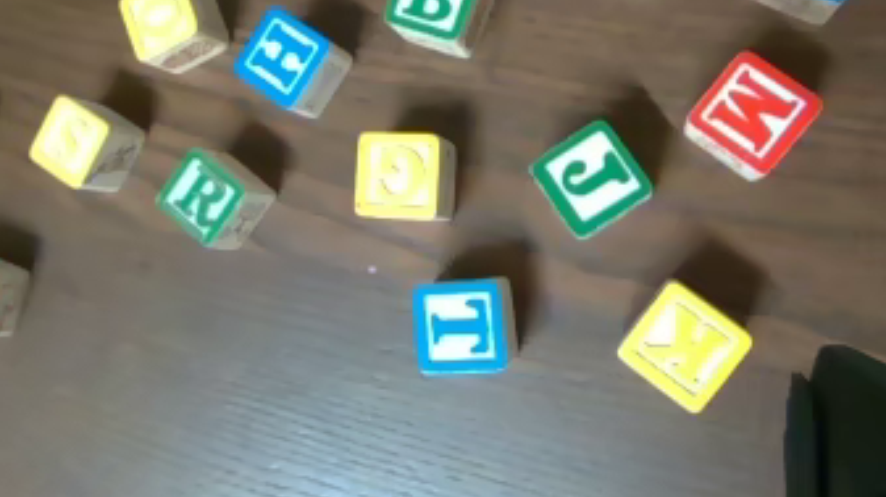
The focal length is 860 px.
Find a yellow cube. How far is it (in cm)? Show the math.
Pixel: (684, 345)
Edge pixels: (656, 384), (713, 308)
Size in pixels = √((713 - 656)² + (384 - 308)²) = 95 px
Physical size ≈ 3.0 cm
Distance from the camera = focal length · physical size / size in pixels = 860 · 3.0 / 95 = 27.2 cm
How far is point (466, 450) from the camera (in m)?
0.313
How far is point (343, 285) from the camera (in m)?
0.338
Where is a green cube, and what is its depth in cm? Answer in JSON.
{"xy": [440, 6], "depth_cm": 30.7}
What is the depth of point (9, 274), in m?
0.378
